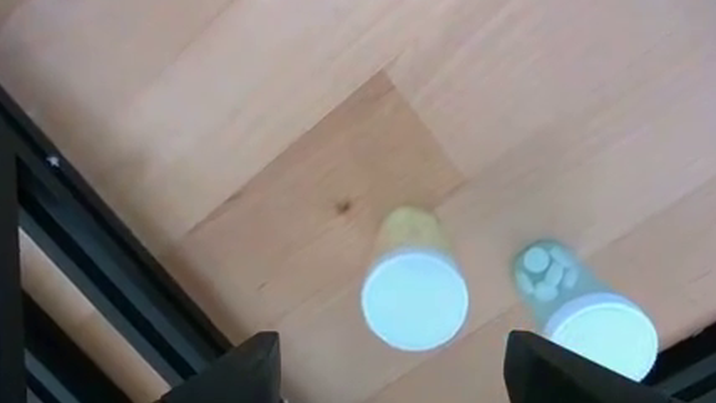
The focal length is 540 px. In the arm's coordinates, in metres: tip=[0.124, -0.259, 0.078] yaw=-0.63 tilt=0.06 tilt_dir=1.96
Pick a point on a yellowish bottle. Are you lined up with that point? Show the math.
Yellowish bottle: at (414, 290)
Where the gripper would land: (386, 306)
Gap right in the image ≈ 0.007 m
Gap up in the image ≈ 0.004 m
Image right, in the arm's axes = (cos(yaw), sin(yaw)) = (cos(-0.63), sin(-0.63)) = (0.808, -0.589)
Image up, in the arm's axes = (-sin(yaw), cos(yaw)) = (0.589, 0.808)
Move = gap right · image right + gap up · image up = 0.007 · (0.808, -0.589) + 0.004 · (0.589, 0.808) = (0.008, -0.001) m
New position = tip + move = (0.124, -0.259) + (0.008, -0.001) = (0.132, -0.260) m
Length of the move = √(0.008² + (-0.001)²) = 0.008 m
Lined up (within 0.02 m)? 0.008 < 0.02, so yes
